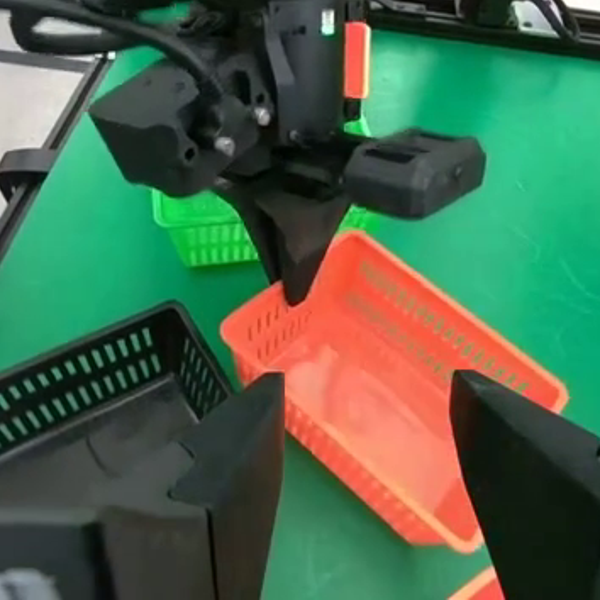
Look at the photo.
What's the remaining forward stroke to the green basket at column 200, row 221?

0.228 metres.

Please find the distance between the orange basket at column 370, row 344 and the gripper's fingertips.

0.235 metres.

How far to the left or right of where the gripper is pointing is the green basket at column 200, row 221?

Left 0.079 metres.

